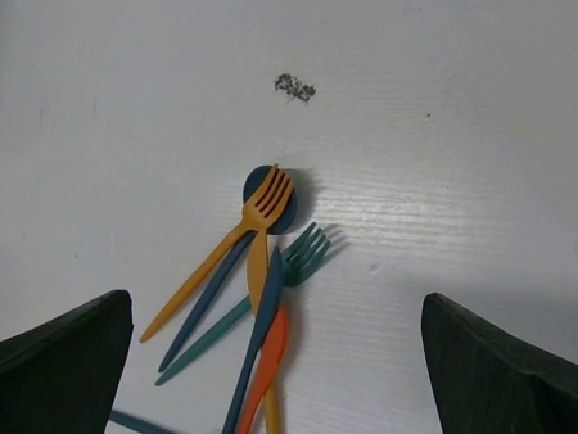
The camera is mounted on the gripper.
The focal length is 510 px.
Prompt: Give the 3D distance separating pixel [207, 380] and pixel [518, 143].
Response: 245 millimetres.

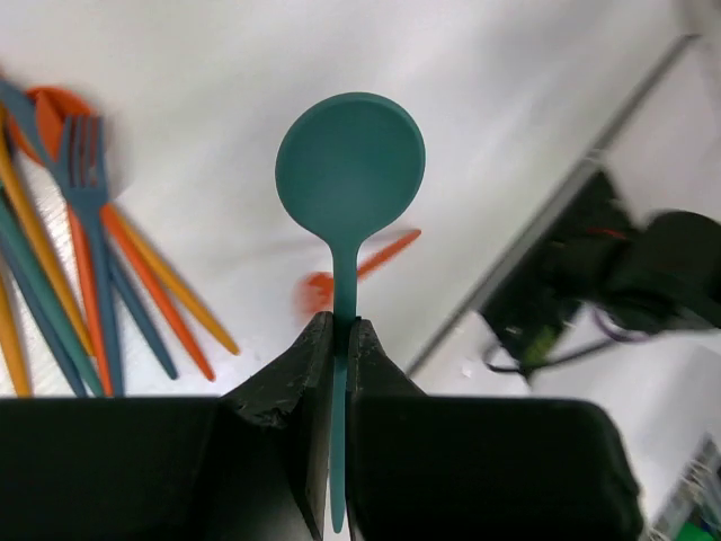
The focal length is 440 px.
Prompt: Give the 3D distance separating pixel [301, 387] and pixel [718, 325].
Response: 332 millimetres.

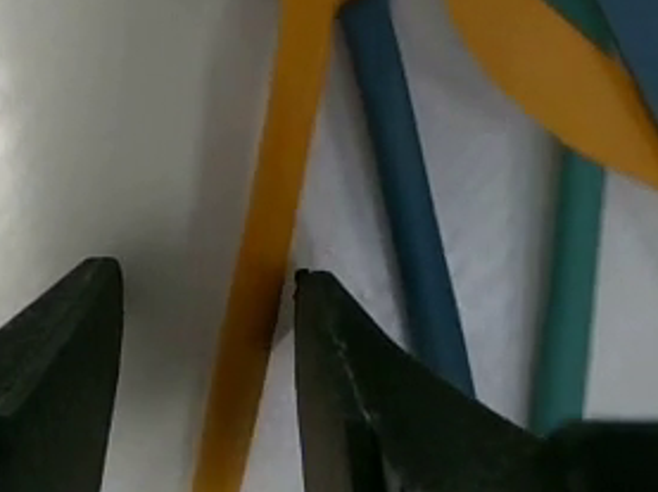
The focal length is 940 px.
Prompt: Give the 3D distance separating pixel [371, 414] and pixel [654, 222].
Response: 91 millimetres.

